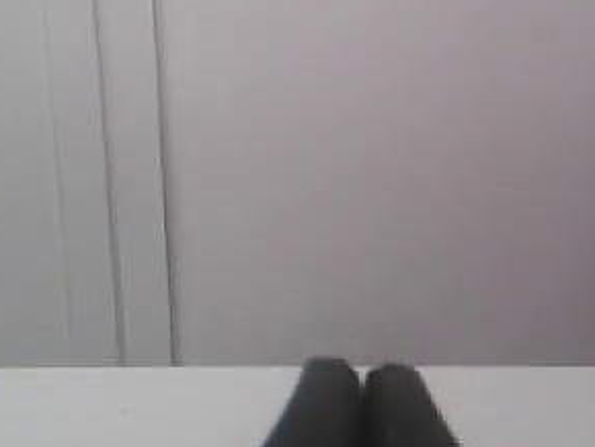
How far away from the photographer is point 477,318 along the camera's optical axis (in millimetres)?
1106

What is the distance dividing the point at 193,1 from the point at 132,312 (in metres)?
0.353

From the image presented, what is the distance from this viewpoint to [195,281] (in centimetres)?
112.5

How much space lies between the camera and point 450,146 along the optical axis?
41.27 inches

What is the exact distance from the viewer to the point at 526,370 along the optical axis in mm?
753

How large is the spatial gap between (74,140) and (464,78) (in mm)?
416

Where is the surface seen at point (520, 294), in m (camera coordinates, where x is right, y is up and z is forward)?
(0.242, -0.077, 1.093)

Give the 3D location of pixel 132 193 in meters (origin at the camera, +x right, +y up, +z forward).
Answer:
(-0.177, 0.033, 1.099)

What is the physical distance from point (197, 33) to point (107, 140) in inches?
5.97

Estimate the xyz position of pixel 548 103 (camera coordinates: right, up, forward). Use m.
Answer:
(0.259, 0.124, 1.025)

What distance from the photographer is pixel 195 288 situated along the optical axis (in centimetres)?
112.6

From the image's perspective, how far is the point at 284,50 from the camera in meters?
1.034

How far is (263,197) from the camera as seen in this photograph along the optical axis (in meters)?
1.086

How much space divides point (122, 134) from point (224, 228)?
5.81 inches

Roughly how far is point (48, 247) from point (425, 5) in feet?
1.590

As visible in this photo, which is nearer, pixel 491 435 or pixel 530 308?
pixel 491 435

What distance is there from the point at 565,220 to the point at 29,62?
0.585 m

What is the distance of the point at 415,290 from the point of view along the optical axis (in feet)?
3.614

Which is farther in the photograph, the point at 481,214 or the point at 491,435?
the point at 481,214

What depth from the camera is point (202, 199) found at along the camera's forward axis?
1.093 m
